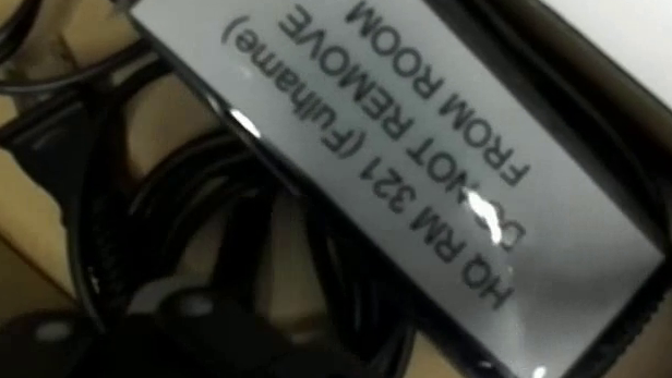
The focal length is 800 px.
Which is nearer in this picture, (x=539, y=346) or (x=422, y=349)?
(x=539, y=346)

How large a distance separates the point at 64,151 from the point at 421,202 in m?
0.085

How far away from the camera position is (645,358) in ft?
0.619

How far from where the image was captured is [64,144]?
0.598ft

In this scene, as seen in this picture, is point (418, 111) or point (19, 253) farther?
point (19, 253)

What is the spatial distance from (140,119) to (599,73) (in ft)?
0.348

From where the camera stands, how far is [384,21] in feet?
0.472

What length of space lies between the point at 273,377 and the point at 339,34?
0.071 m

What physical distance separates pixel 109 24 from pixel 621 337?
13.2cm

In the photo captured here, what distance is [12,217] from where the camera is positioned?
194mm

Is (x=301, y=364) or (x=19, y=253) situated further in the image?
(x=19, y=253)

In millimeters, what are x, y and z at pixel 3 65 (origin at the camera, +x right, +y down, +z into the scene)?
(-80, -30, 190)

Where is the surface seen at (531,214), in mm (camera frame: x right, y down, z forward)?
(36, 5, 150)

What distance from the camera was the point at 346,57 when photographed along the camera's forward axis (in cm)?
14.5

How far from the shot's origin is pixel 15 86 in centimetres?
18.2

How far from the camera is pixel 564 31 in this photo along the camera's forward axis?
0.582 feet

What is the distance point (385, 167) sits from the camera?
14.8 centimetres
